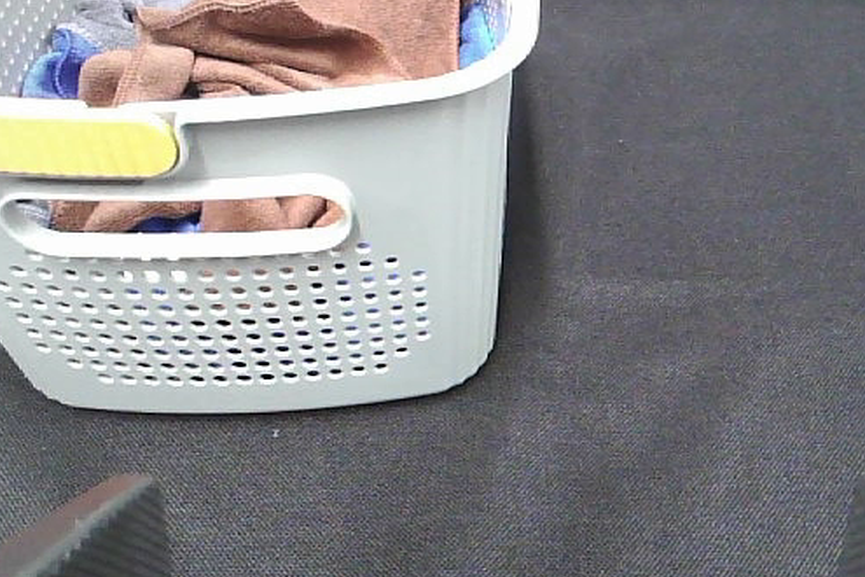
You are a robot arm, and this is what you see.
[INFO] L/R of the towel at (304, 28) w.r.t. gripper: left
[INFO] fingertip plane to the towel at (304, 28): 0.363 m
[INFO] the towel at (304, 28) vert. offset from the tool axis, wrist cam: 0.050 m up
